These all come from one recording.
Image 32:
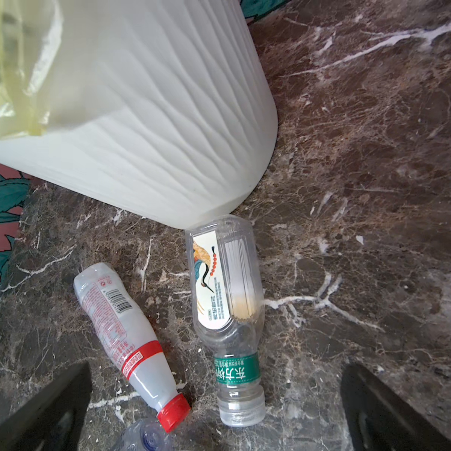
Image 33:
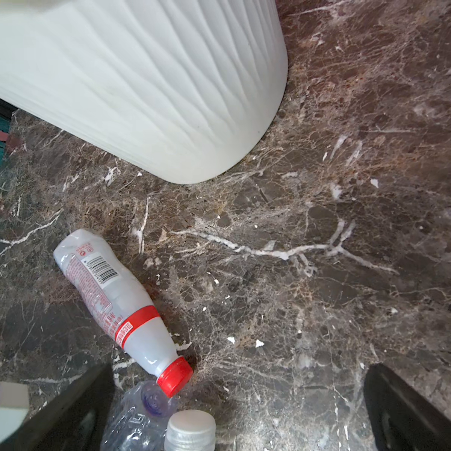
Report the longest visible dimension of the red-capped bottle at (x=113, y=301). 20.2 cm.
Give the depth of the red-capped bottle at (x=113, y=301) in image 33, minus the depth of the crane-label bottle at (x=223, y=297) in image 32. 3.8 cm.
